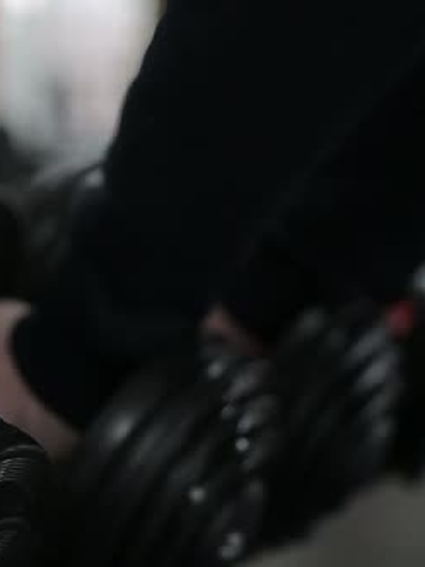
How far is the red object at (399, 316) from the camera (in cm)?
83.2
